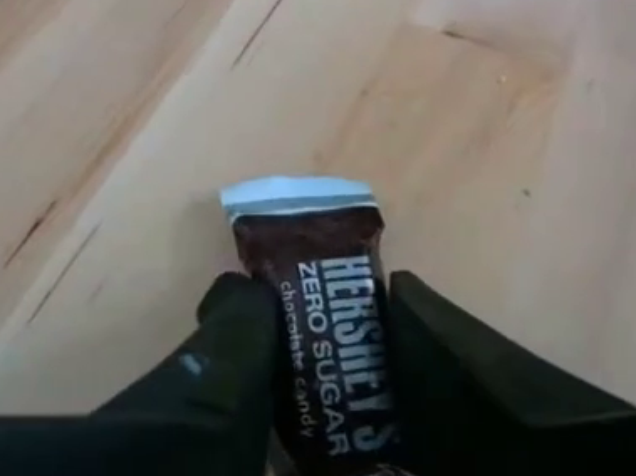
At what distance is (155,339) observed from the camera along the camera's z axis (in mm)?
104

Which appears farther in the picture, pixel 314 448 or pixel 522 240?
pixel 522 240

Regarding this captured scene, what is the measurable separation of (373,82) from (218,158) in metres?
0.042

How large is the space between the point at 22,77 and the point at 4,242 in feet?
0.148

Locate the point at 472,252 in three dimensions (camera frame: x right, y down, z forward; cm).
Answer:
(3.1, 0.3, 11.4)

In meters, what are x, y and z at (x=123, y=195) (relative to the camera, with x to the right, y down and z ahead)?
(-0.042, -0.009, 0.117)

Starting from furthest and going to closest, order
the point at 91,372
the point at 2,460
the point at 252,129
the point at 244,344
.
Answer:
the point at 252,129 > the point at 91,372 > the point at 244,344 > the point at 2,460

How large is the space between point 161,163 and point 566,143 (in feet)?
0.300

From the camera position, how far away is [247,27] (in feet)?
0.452

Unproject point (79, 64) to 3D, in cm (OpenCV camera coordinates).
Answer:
(-6.0, -4.3, 13.1)

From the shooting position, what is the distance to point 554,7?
14.4 cm

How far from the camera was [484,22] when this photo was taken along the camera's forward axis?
141 mm

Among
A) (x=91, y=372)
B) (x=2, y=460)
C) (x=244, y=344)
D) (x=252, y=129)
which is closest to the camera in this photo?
(x=2, y=460)

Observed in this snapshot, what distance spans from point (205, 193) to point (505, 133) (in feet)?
0.228

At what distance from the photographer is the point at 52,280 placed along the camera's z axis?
10.8cm

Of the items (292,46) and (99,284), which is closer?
(99,284)

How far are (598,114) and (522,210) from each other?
0.111ft

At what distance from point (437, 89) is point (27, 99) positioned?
0.323 ft

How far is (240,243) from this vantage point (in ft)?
0.344

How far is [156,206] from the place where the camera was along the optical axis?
0.116 m

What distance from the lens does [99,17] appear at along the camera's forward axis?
138mm

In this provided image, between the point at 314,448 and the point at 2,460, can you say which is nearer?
the point at 2,460

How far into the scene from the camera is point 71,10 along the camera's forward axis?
13.9cm
